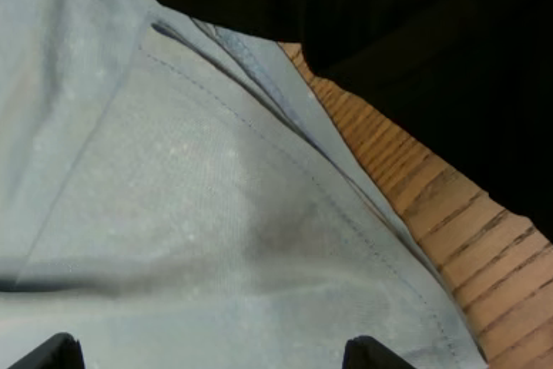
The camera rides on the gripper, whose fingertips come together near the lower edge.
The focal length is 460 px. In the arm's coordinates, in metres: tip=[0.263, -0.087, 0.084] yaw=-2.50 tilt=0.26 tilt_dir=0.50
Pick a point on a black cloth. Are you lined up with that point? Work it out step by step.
Black cloth: at (495, 36)
Spot straight below the gripper: (274, 191)
Error right in the image ≈ 0.061 m
Error up in the image ≈ 0.060 m
Image right, in the arm's axes = (cos(yaw), sin(yaw)) = (cos(-2.50), sin(-2.50)) = (-0.801, -0.598)
Image up, in the arm's axes = (-sin(yaw), cos(yaw)) = (0.598, -0.801)
Move = error right × image right + error up × image up = 0.061 × (-0.801, -0.598) + 0.060 × (0.598, -0.801) = (-0.013, -0.085) m
Goal = tip + move = (0.263, -0.087) + (-0.013, -0.085) = (0.250, -0.172) m
Distance to move = √((-0.013)² + (-0.085)²) = 0.086 m
Lined up (within 0.02 m)? 0.086 ≥ 0.02, so no
